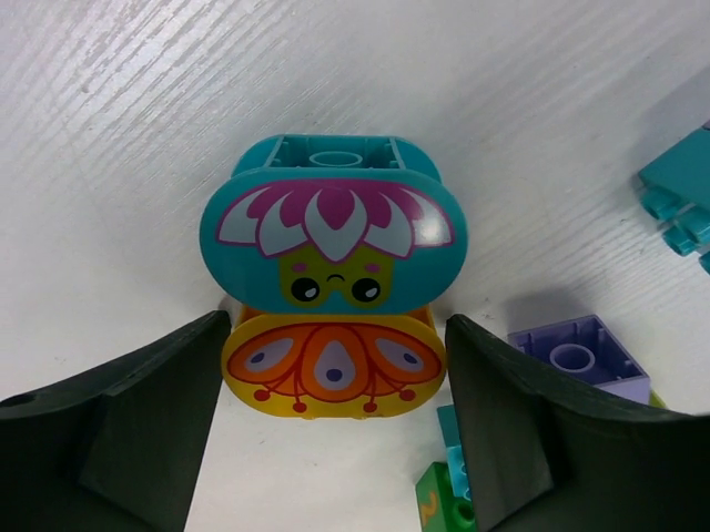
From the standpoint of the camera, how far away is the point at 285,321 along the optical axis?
11.3 cm

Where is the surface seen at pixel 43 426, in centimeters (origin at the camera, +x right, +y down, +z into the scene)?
(-4.3, 2.2, 6.1)

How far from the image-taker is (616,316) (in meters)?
0.152

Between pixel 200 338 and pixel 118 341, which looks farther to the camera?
pixel 118 341

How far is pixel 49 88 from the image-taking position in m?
0.111

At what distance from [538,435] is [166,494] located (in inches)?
3.28

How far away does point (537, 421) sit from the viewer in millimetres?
74

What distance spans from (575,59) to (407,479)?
17.4cm

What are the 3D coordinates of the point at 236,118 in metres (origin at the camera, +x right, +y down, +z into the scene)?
(-0.031, -0.042, 0.116)

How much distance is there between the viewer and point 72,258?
0.136 metres

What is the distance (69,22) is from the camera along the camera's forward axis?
104 mm

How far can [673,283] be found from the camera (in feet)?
0.476

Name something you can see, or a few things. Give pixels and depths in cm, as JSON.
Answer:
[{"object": "white bench", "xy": [134, 145], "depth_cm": 11.9}, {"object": "rounded orange brick", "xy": [334, 376], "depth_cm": 12.0}, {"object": "teal flower-faced brick", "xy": [334, 237], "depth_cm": 9.7}]

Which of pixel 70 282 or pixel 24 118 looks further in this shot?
pixel 70 282

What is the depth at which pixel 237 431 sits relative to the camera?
0.177m

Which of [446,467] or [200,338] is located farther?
[446,467]

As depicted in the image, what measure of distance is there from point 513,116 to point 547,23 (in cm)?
2.3

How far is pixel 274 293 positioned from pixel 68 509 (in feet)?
0.183
